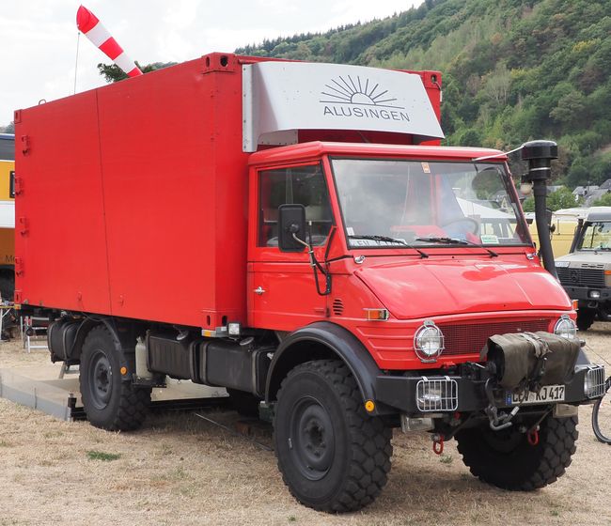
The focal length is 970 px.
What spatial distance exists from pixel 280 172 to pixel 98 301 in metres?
3.13

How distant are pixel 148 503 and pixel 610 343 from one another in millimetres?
13028

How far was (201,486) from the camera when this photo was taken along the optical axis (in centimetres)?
730

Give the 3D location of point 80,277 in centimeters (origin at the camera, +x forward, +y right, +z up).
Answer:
(990, -230, -15)

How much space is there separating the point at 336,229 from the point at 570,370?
1823mm

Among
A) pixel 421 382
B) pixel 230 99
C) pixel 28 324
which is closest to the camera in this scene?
pixel 421 382

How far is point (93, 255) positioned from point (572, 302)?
4903 millimetres

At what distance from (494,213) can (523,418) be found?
1615 mm

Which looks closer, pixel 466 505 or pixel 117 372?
pixel 466 505

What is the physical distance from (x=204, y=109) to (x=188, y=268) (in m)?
1.32

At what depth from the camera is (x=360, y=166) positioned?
700 cm

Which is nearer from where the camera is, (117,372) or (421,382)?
(421,382)

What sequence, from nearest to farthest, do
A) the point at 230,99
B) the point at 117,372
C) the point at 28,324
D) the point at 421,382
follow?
the point at 421,382, the point at 230,99, the point at 117,372, the point at 28,324

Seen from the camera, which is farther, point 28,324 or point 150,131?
point 28,324

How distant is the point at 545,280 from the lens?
6.86 meters

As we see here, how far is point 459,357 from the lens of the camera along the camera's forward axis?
247 inches

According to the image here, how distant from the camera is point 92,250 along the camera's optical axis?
966 cm

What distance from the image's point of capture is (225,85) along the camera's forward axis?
25.1ft

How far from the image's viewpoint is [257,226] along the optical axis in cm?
755

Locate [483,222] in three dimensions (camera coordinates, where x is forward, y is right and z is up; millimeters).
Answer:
(7348, 1352, 310)

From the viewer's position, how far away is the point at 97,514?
21.5 ft

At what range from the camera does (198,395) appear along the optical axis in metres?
10.4

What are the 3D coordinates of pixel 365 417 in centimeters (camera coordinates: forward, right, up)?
(627, 39, -100)
